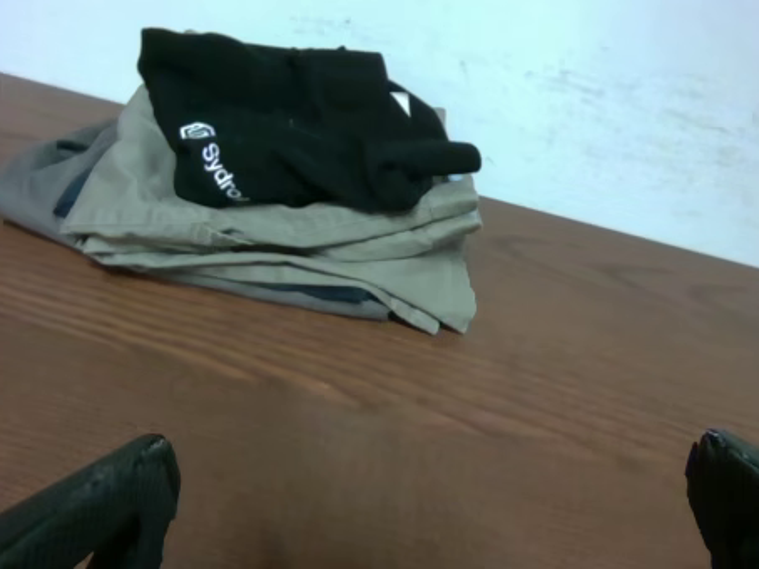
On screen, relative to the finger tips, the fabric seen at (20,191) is higher.
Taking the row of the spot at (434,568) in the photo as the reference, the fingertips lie above it.
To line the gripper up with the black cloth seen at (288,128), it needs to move 102 millimetres to the left.
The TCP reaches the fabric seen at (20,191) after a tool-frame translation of 284 millimetres to the left, 43 millimetres down and 283 millimetres forward.
